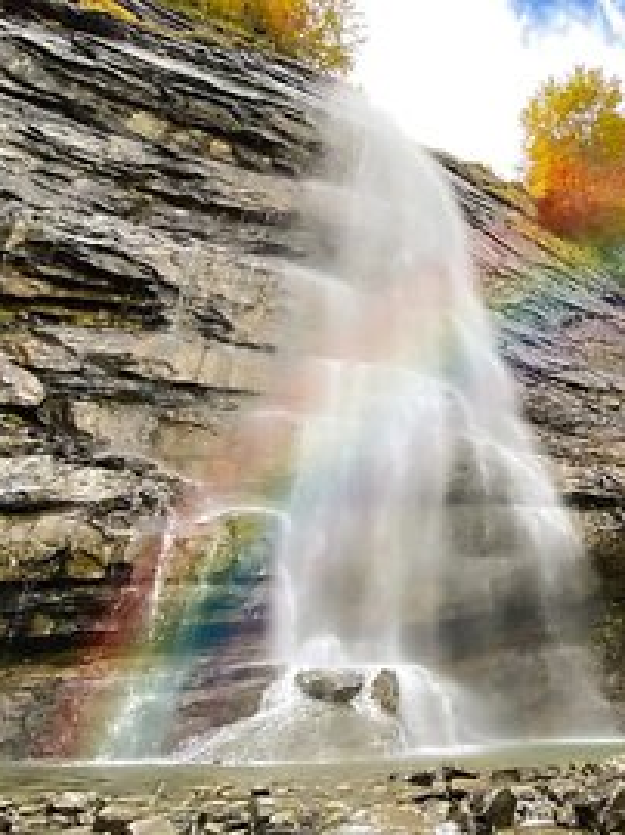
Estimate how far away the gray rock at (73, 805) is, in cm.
751.8
